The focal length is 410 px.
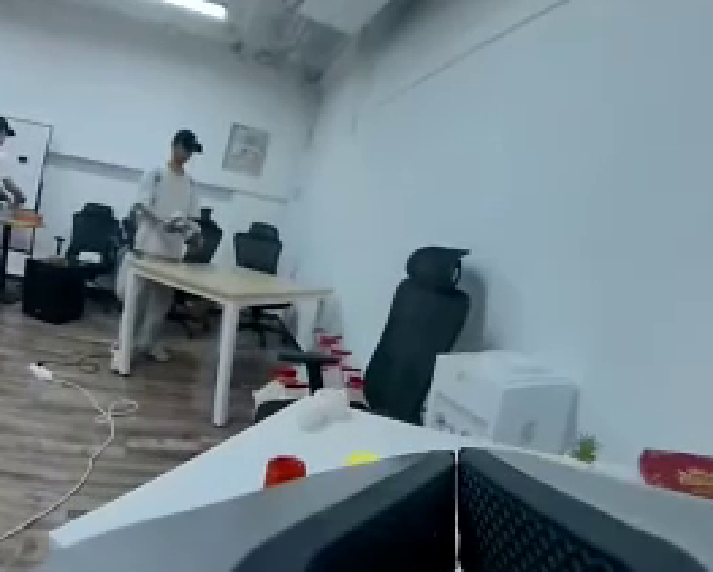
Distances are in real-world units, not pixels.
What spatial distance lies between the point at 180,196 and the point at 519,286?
2.53m

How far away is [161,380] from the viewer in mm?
2757

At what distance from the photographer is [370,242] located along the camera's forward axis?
8.655 feet

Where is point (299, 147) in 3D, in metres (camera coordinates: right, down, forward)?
(-0.745, -1.697, 5.026)

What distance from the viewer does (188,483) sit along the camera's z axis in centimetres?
55.1

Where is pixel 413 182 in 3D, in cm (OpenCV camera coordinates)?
(29.7, -55.9, 217.4)

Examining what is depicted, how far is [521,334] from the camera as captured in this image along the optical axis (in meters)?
1.28

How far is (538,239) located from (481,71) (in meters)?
0.95

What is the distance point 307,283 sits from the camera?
398.1 centimetres

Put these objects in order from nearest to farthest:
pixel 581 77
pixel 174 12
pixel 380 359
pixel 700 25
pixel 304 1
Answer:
pixel 700 25 → pixel 581 77 → pixel 380 359 → pixel 304 1 → pixel 174 12

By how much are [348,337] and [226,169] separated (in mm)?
2991

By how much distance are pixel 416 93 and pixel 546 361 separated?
1.83 m

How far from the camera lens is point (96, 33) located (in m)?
3.99

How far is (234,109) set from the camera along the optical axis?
4684mm

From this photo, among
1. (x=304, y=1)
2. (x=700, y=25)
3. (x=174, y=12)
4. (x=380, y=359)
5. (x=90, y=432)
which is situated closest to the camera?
(x=700, y=25)

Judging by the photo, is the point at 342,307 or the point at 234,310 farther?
the point at 342,307

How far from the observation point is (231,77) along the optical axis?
15.105ft

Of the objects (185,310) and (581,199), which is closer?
(581,199)

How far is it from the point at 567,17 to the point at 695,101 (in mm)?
689

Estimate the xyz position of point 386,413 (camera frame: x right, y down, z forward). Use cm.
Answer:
(10.2, 48.4, 154.8)

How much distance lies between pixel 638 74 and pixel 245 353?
3.54 m

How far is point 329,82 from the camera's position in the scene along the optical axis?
14.997 ft
